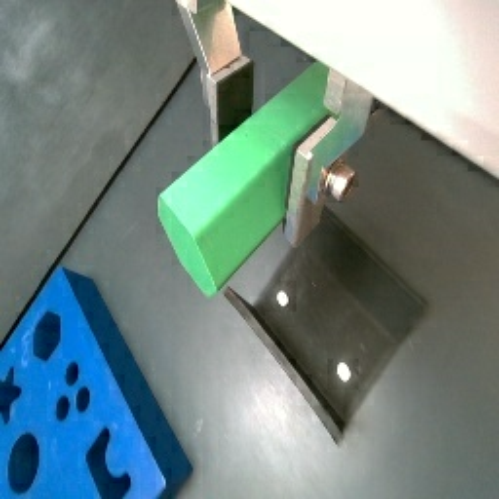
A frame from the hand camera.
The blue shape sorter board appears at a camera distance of 0.303 metres.
